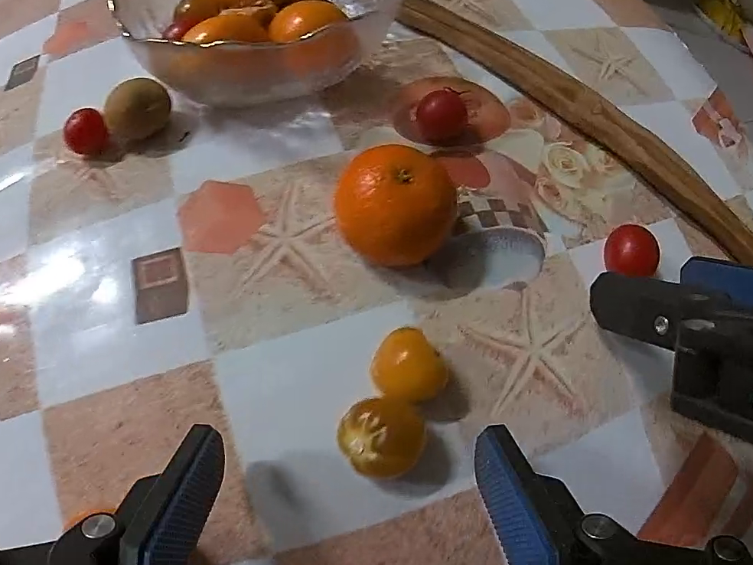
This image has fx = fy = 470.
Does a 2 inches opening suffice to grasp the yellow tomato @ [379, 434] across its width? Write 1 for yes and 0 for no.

1

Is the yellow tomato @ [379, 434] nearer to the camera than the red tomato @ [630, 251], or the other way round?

The yellow tomato is closest.

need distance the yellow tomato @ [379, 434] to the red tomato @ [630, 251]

Best guess: 4.3 inches.

